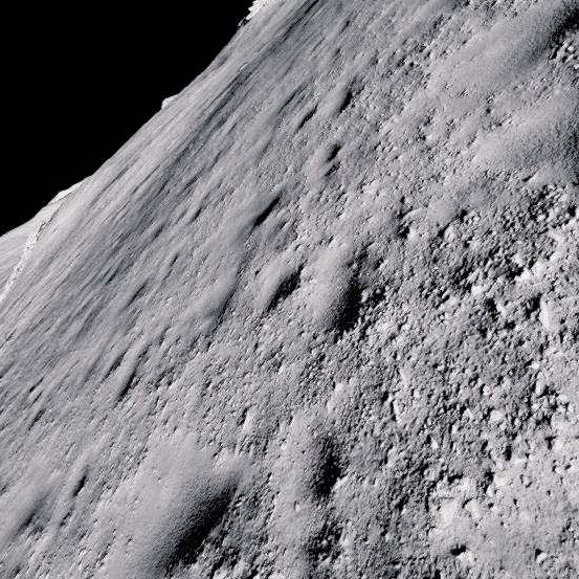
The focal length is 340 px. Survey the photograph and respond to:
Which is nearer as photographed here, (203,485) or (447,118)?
(203,485)

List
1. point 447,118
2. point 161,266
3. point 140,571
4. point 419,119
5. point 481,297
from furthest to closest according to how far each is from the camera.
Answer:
point 161,266
point 419,119
point 447,118
point 140,571
point 481,297

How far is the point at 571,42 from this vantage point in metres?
2.98

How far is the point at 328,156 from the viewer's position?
4959mm

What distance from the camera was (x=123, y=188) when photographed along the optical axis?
71.2 ft

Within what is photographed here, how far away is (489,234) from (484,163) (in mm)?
809

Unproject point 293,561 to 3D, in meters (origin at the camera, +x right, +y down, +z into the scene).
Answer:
(0.03, 1.81, 2.27)

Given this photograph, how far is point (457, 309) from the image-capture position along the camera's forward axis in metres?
2.42

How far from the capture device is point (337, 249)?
367 centimetres

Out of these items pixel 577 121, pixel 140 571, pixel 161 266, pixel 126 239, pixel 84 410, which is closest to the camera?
pixel 577 121

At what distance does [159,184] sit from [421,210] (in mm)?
12705

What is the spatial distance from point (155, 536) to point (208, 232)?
4918 millimetres

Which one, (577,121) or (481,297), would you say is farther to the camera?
(577,121)

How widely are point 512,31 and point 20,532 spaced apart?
9.31 metres

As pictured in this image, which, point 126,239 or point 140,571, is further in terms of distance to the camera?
point 126,239

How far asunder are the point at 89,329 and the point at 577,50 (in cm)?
1018

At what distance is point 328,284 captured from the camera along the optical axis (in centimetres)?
348

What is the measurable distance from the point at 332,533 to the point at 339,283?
2.04m

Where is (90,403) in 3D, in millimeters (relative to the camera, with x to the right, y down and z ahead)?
(-3524, 2013, 6032)

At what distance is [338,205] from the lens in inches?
161

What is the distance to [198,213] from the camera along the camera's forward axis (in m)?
7.89

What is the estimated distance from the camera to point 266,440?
2964mm

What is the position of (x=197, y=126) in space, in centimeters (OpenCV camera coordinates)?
(-448, -798, 1623)
